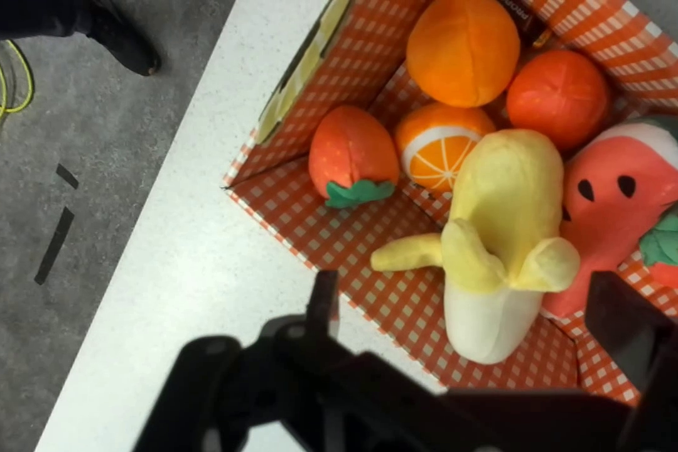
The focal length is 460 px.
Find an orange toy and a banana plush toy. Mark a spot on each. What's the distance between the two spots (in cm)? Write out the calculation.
Orange toy: pixel (462, 48), depth ≈ 21.5 cm
Banana plush toy: pixel (502, 253), depth ≈ 21.8 cm
Offset in the image plane ≈ 9.8 cm
Depth offset = 21.8 − 21.5 = 0.3 cm
Distance = √(offset in the image plane² + depth offset²) = √(9.8² + 0.3²) = 9.8 cm
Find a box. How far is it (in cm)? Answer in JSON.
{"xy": [346, 69], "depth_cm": 22.9}
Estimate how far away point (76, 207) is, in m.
1.674
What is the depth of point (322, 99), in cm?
23.5
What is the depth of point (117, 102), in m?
1.432
